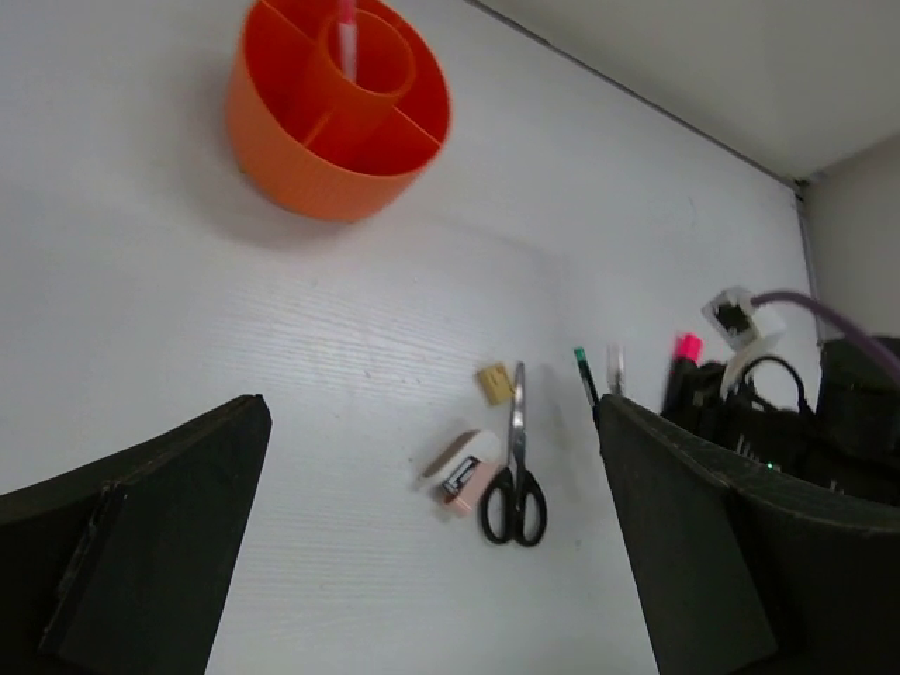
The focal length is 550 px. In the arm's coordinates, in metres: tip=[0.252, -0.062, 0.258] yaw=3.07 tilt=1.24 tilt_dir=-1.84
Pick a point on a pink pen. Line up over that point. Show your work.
Pink pen: at (348, 21)
Going straight down, the gripper lands at: (259, 470)
Gap right in the picture ≈ 0.005 m
Gap up in the picture ≈ 0.263 m
Picture right, in the arm's axes = (cos(yaw), sin(yaw)) = (cos(3.07), sin(3.07)) = (-0.997, 0.072)
Picture up, in the arm's axes = (-sin(yaw), cos(yaw)) = (-0.072, -0.997)
Move = gap right × picture right + gap up × picture up = 0.005 × (-0.997, 0.072) + 0.263 × (-0.072, -0.997) = (-0.024, -0.262) m
Target = tip + move = (0.252, -0.062) + (-0.024, -0.262) = (0.228, -0.324) m
Length of the move = √((-0.024)² + (-0.262)²) = 0.263 m
Already lined up (within 0.02 m)? 0.263 ≥ 0.02, so no
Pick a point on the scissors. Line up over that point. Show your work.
Scissors: at (516, 488)
Going straight down, the gripper lands at: (259, 470)
Gap right in the picture ≈ 0.206 m
Gap up in the picture ≈ -0.008 m
Picture right, in the arm's axes = (cos(yaw), sin(yaw)) = (cos(3.07), sin(3.07)) = (-0.997, 0.072)
Picture up, in the arm's axes = (-sin(yaw), cos(yaw)) = (-0.072, -0.997)
Move = gap right × picture right + gap up × picture up = 0.206 × (-0.997, 0.072) + (-0.008) × (-0.072, -0.997) = (-0.205, 0.023) m
Target = tip + move = (0.252, -0.062) + (-0.205, 0.023) = (0.047, -0.039) m
Length of the move = √((-0.205)² + 0.023²) = 0.206 m
Already lined up (within 0.02 m)? 0.206 ≥ 0.02, so no
